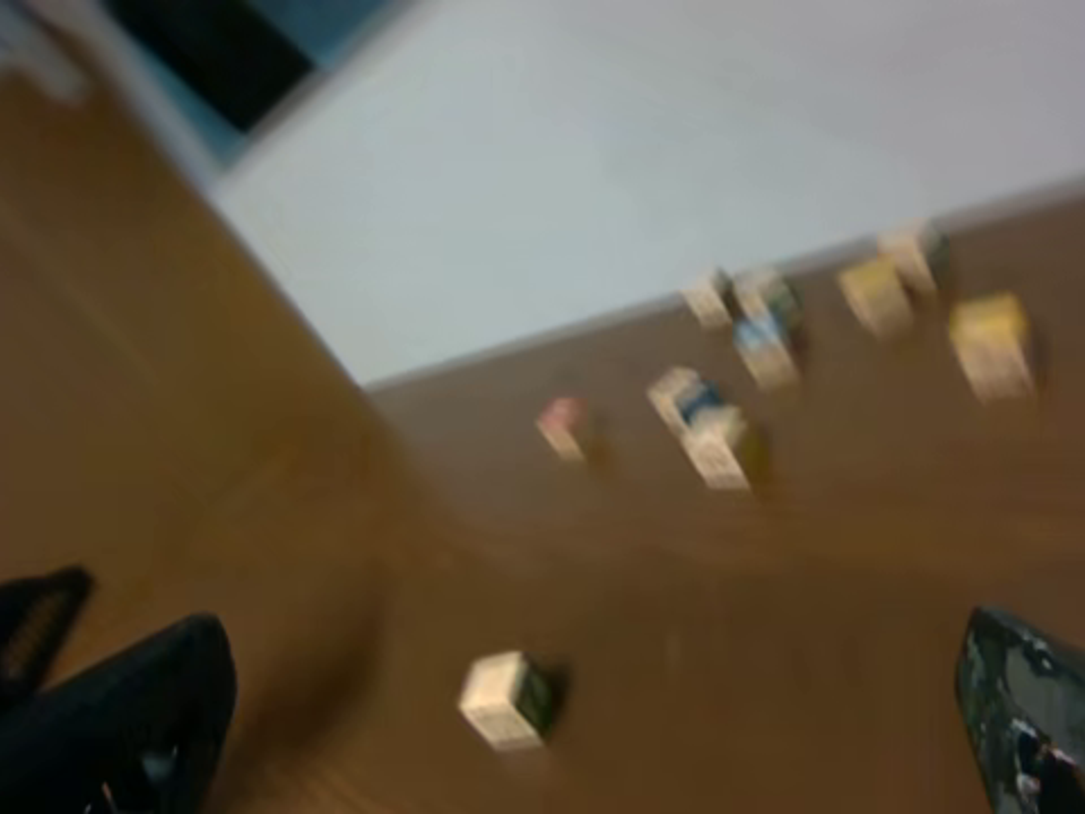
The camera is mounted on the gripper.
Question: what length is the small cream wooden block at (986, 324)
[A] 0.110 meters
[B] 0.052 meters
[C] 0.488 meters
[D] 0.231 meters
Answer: B

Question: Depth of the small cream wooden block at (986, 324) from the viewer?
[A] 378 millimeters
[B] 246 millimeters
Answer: A

